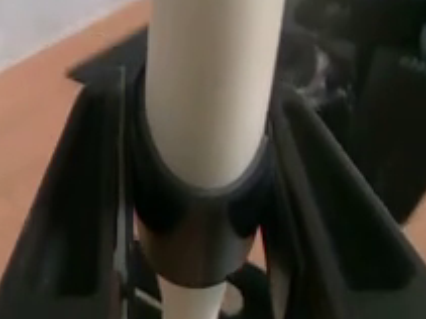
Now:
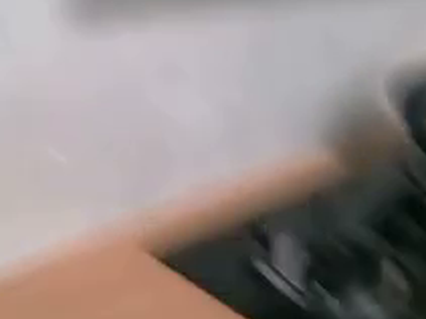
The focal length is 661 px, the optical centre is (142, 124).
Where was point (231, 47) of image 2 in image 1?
out of view
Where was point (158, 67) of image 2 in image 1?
out of view
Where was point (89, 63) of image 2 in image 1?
out of view
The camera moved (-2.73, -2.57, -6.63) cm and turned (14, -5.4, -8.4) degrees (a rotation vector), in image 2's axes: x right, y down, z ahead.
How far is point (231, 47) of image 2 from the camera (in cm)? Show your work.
Same point in image 1: out of view, so can't triangulate
Depth ≈ 101.9 cm
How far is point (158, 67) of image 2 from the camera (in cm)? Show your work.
Same point in image 1: out of view, so can't triangulate
Depth ≈ 92.1 cm
